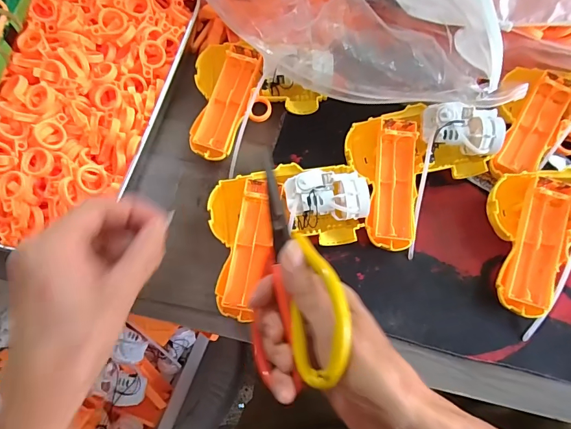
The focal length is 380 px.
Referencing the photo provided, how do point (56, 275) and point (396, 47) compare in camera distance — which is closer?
point (56, 275)

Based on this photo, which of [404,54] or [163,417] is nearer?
[404,54]

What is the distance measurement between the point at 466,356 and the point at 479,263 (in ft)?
0.272

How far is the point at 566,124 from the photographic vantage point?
36.1 cm

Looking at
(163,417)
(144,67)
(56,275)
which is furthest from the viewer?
(163,417)

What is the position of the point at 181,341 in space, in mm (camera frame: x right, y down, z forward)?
(-139, 169, 503)

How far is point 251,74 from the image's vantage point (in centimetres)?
38.3

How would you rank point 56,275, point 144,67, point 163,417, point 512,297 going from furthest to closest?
point 163,417 > point 144,67 > point 512,297 > point 56,275

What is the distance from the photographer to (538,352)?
12.44 inches

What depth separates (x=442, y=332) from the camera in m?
0.322

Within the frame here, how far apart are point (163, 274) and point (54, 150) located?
13.7 centimetres

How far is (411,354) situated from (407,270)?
0.232ft

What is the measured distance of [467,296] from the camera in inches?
13.22

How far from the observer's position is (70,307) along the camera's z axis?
195mm

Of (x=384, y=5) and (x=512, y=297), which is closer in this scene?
(x=512, y=297)

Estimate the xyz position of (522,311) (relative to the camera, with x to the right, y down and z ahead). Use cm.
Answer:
(19.5, 8.0, 31.5)

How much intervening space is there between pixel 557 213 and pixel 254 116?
0.284 m

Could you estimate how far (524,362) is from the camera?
314mm

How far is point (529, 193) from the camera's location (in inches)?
13.28

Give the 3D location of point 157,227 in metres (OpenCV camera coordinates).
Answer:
(-0.082, 0.008, 0.244)

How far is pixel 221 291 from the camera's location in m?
0.316

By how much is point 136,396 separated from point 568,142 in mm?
544

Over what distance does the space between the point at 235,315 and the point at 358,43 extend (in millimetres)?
257
